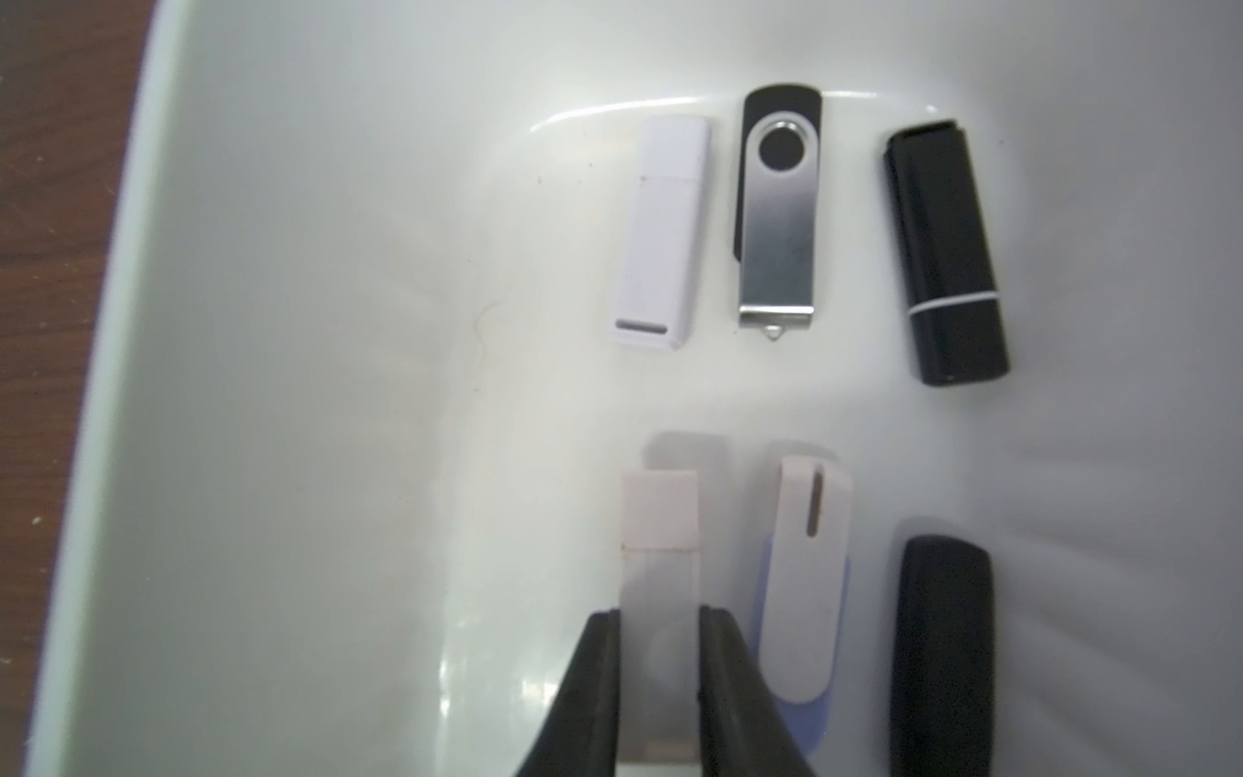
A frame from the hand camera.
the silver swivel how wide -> 0.7 inches.
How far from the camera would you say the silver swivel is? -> 4.2 inches.
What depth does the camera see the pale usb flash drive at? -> 3.5 inches.
